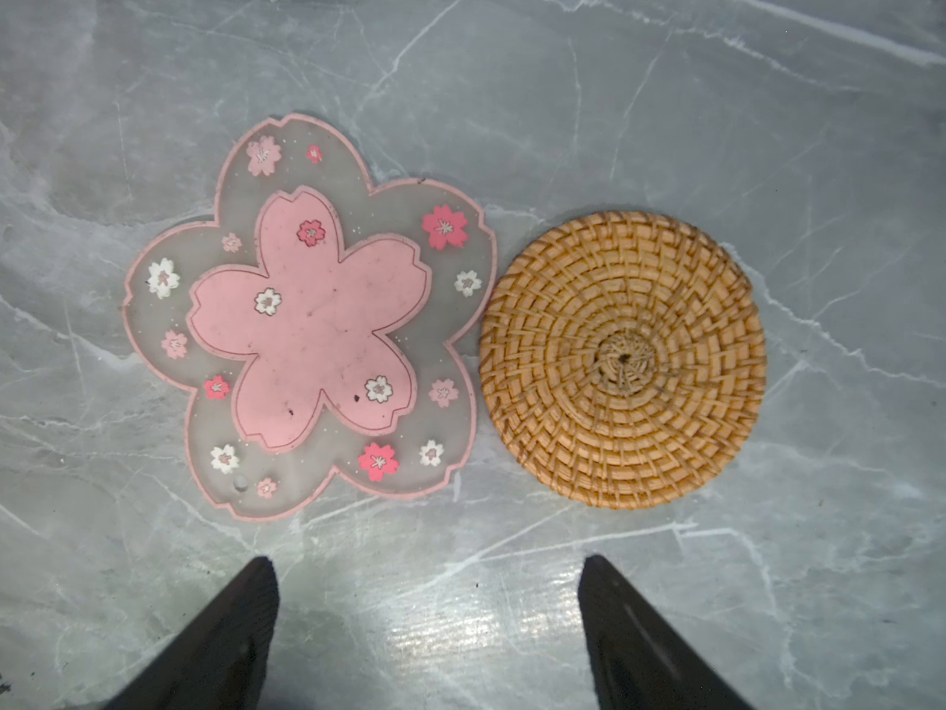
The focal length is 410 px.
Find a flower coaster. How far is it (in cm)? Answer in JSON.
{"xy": [310, 321], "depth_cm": 16.7}
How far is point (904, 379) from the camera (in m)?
0.155
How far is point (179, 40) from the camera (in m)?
0.173
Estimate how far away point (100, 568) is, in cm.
17.1
